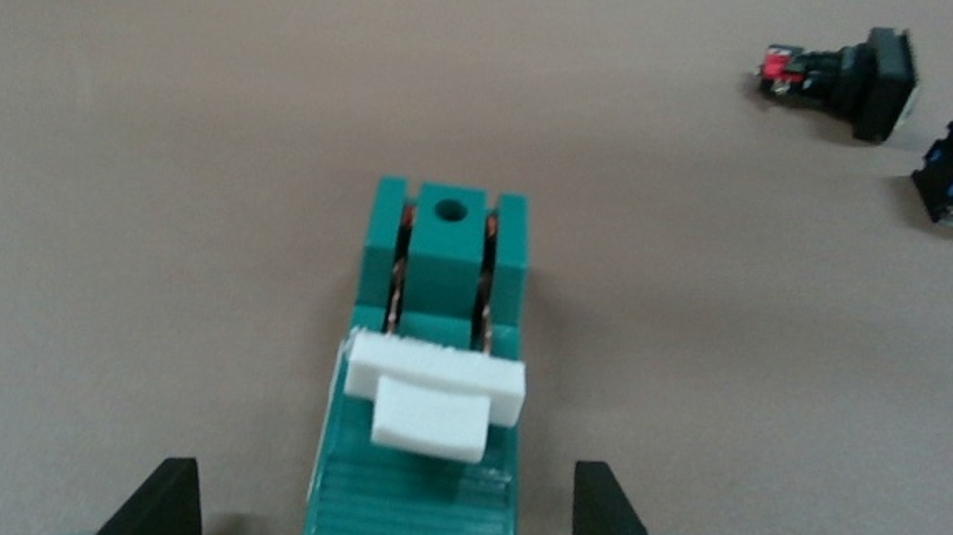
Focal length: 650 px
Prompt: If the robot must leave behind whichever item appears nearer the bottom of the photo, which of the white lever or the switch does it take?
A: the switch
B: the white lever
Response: B

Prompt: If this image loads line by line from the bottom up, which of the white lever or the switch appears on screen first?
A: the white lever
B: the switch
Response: B

